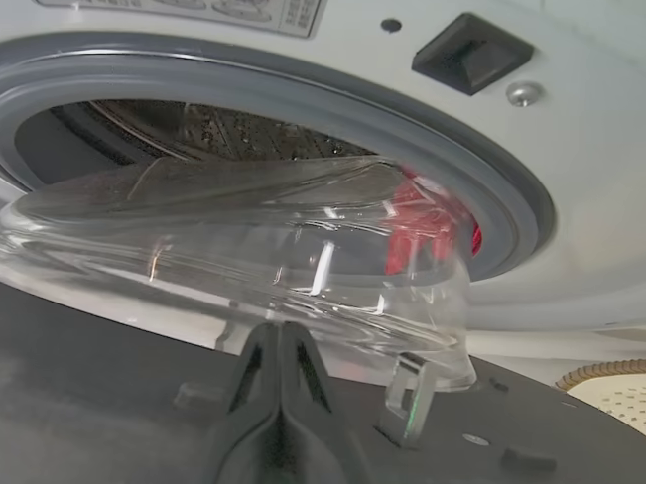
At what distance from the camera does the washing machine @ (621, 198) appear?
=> About 212 mm.
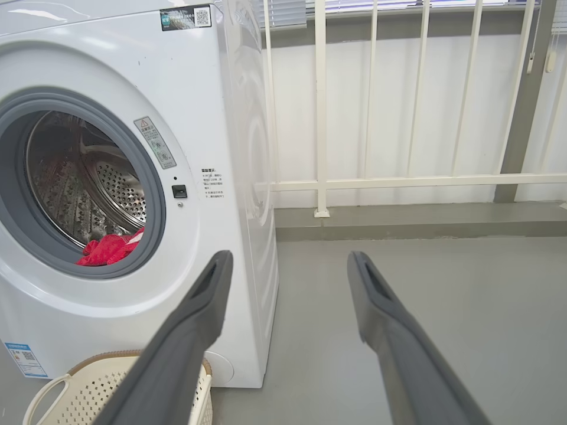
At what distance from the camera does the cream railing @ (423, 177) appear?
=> About 1363 mm.
